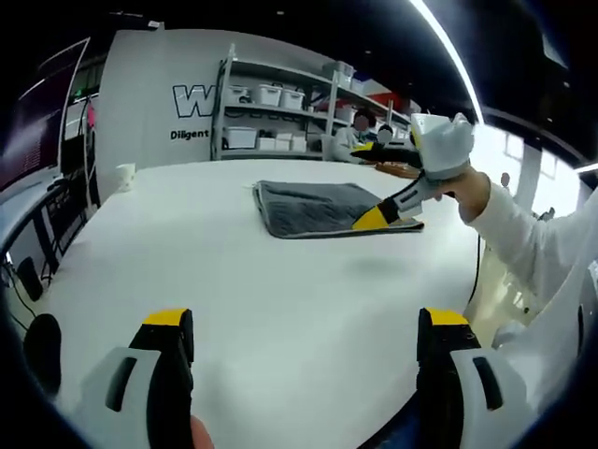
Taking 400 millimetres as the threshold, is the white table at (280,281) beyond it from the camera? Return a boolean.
false
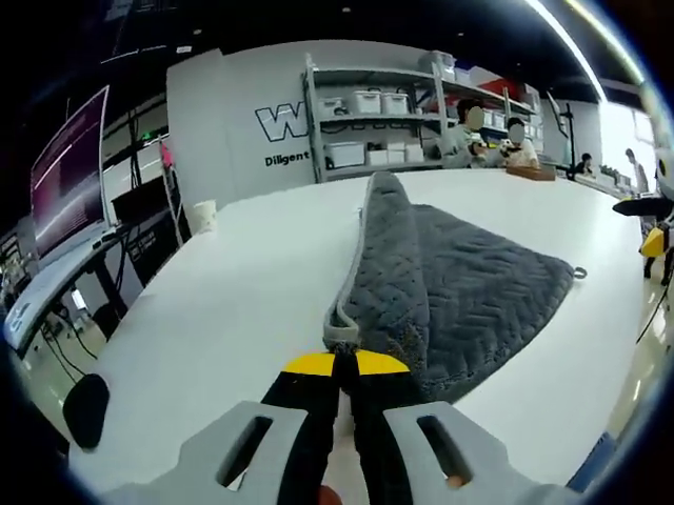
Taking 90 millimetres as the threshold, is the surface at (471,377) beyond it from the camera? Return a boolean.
true
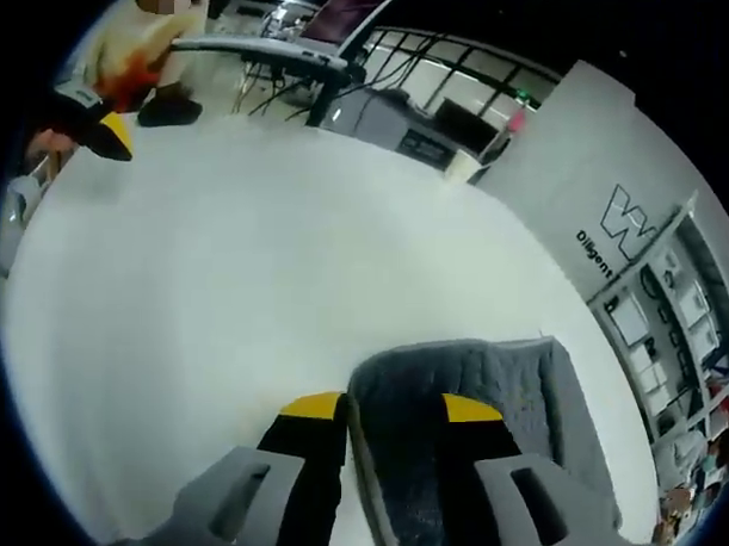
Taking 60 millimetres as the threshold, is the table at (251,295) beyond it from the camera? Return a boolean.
true
